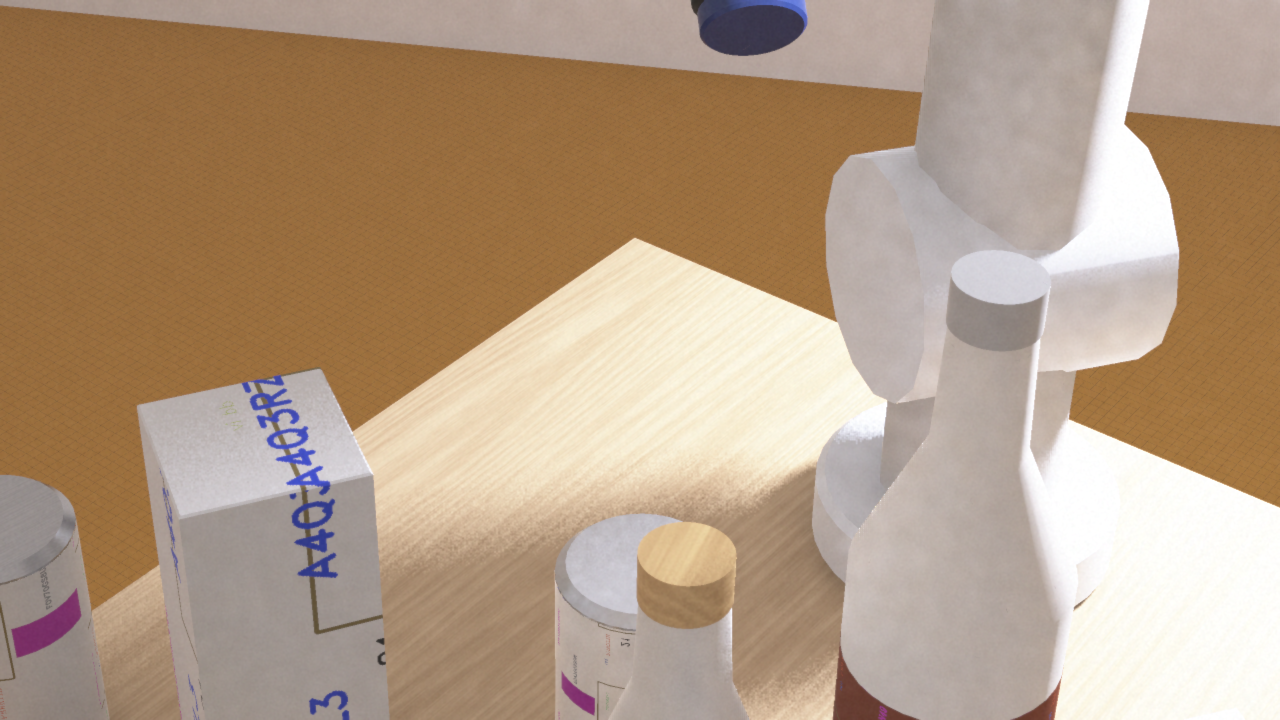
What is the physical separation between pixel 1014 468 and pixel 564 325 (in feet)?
1.668

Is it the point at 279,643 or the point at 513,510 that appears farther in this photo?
the point at 513,510

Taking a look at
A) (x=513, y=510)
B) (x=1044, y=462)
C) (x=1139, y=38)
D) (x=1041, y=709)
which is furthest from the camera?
(x=513, y=510)

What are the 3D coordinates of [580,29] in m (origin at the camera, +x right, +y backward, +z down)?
(-0.079, -2.952, -0.440)

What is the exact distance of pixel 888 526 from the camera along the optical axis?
71.7 centimetres

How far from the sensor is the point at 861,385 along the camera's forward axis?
44.75 inches

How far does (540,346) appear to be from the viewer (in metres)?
1.160

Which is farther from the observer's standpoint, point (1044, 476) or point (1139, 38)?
point (1044, 476)

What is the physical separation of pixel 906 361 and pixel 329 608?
272 mm

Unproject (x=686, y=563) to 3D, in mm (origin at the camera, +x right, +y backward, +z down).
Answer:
(14, -666, 61)

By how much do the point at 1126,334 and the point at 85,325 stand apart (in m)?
1.724

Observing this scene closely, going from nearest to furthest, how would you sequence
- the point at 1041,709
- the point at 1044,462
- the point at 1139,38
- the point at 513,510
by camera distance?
the point at 1041,709 → the point at 1139,38 → the point at 1044,462 → the point at 513,510

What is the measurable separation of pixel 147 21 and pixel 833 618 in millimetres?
2271

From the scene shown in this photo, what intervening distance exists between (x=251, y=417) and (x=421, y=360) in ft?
5.352

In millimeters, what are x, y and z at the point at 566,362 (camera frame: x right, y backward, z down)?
(-38, -1149, 1)

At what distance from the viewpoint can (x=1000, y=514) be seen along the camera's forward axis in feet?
2.286

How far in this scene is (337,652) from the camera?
0.790m

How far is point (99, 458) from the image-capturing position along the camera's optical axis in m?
2.254

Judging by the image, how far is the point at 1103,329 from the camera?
0.922 m

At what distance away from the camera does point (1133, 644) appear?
98.0cm

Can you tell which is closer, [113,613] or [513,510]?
[113,613]

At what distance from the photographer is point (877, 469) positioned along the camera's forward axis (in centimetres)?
102.3

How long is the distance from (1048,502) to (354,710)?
267 millimetres
